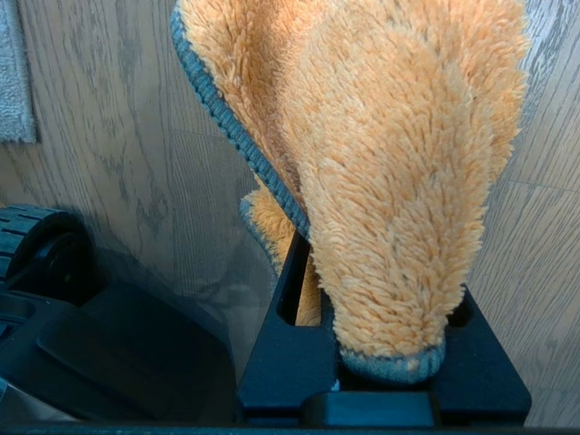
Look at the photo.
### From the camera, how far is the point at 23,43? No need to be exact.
41cm

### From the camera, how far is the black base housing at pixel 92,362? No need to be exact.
36cm

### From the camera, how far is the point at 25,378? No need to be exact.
31cm

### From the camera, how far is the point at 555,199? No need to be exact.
38cm

